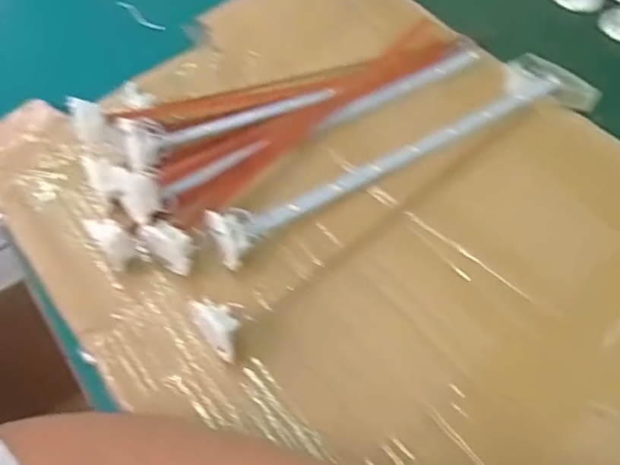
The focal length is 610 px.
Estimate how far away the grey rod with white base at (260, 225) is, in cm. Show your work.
Opposite edges: (207, 232), (558, 88)
Real size ≈ 25.8 cm
Size in pixels = √((558 - 207)² + (232 - 88)²) = 379 px
Depth = focal length × real size / size in pixels = 610 × 25.8 / 379 = 41.5 cm
